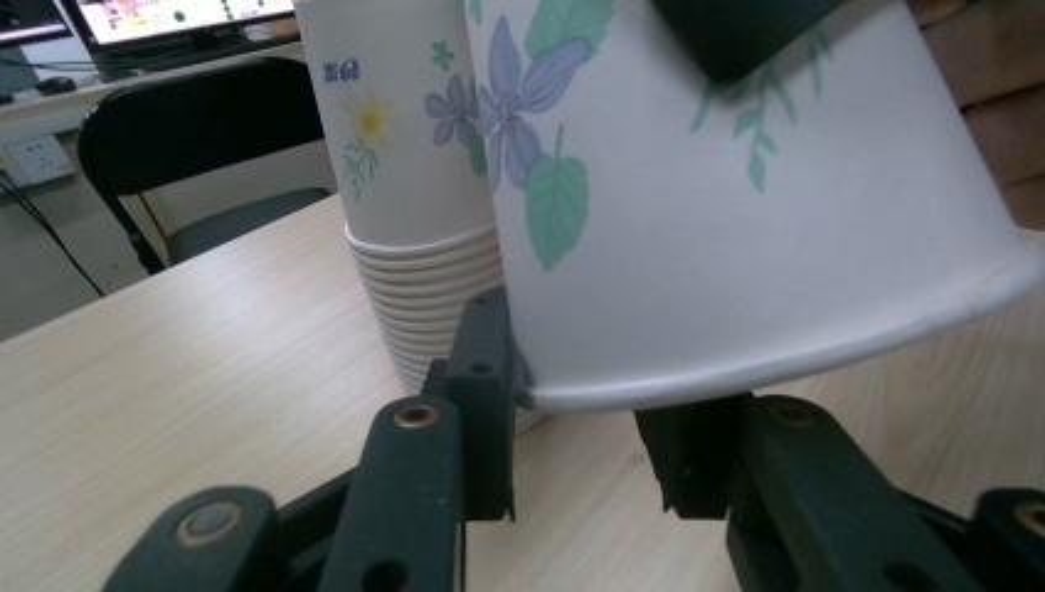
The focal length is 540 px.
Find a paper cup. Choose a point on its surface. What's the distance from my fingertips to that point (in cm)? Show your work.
Where the fingertips would meet: pixel (568, 331), depth ≈ 11.4 cm
Paper cup: pixel (755, 228), depth ≈ 7.6 cm
Forward = object depth - fingertip depth = 7.6 - 11.4 = -3.8 cm
Right of the fingertips ≈ 2.4 cm
Down from the fingertips ≈ -1.7 cm
Total distance = √(forward² + right² + down²) = √((-3.8)² + 2.4² + (-1.7)²) = 4.8 cm
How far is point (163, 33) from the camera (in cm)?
133.6
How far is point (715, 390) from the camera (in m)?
0.065
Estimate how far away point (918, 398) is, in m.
0.224
